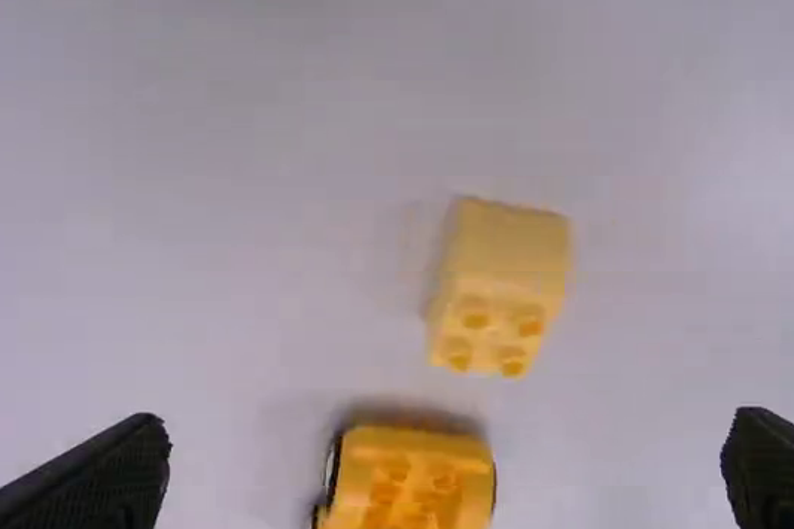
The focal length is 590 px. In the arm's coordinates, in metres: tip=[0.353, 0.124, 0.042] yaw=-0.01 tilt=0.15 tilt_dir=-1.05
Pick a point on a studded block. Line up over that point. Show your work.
Studded block: pixel (499, 285)
Spot straight below the gripper: (428, 197)
Offset right in the image ~ 0.018 m
Offset up in the image ~ -0.018 m
Image right, in the arm's axes = (cos(yaw), sin(yaw)) = (cos(-0.01), sin(-0.01)) = (1.000, -0.010)
Image up, in the arm's axes = (-sin(yaw), cos(yaw)) = (0.010, 1.000)
Move = offset right * image right + offset up * image up = 0.018 * (1.000, -0.010) + (-0.018) * (0.010, 1.000) = (0.018, -0.018) m
Target = tip + move = (0.353, 0.124) + (0.018, -0.018) = (0.371, 0.106) m
Distance to move = sqrt(0.018**2 + (-0.018)**2) = 0.025 m
Already lined up (within 0.02 m)? 0.025 >= 0.02, so no
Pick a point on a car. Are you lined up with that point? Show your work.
Car: pixel (408, 485)
Spot straight below the gripper: (428, 197)
Offset right in the image ~ -0.011 m
Offset up in the image ~ -0.100 m
Image right, in the arm's axes = (cos(yaw), sin(yaw)) = (cos(-0.01), sin(-0.01)) = (1.000, -0.010)
Image up, in the arm's axes = (-sin(yaw), cos(yaw)) = (0.010, 1.000)
Move = offset right * image right + offset up * image up = -0.011 * (1.000, -0.010) + (-0.100) * (0.010, 1.000) = (-0.012, -0.100) m
Target = tip + move = (0.353, 0.124) + (-0.012, -0.100) = (0.341, 0.024) m
Distance to move = sqrt((-0.012)**2 + (-0.100)**2) = 0.101 m
Lined up (within 0.02 m)? 0.101 >= 0.02, so no
